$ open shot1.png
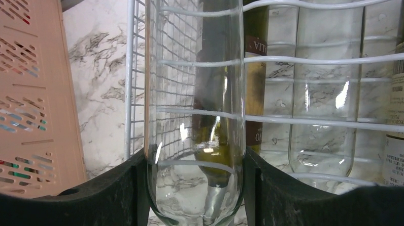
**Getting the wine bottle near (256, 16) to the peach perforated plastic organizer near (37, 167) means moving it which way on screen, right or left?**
left

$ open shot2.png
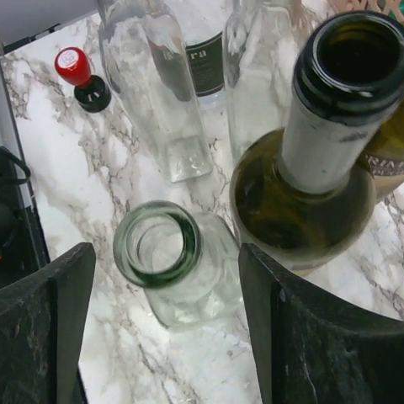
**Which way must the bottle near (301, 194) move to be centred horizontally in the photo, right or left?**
left

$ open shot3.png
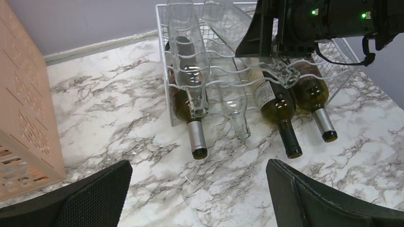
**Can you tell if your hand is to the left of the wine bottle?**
yes

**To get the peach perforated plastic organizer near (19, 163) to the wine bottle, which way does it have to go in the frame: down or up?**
up

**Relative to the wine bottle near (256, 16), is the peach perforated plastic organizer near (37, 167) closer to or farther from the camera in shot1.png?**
farther

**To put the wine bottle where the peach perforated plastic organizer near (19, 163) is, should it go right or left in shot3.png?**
left

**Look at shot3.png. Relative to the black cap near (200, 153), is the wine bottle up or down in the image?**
up

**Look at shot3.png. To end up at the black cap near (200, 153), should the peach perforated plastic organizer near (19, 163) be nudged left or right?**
right

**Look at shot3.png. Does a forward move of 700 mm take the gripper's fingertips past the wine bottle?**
yes

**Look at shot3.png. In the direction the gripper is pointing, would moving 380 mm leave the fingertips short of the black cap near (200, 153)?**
no

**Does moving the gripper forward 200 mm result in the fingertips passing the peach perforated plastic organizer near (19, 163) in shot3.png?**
yes

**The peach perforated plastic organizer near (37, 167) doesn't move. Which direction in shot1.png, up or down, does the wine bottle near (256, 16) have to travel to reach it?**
down

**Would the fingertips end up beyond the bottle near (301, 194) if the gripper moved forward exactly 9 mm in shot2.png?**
no

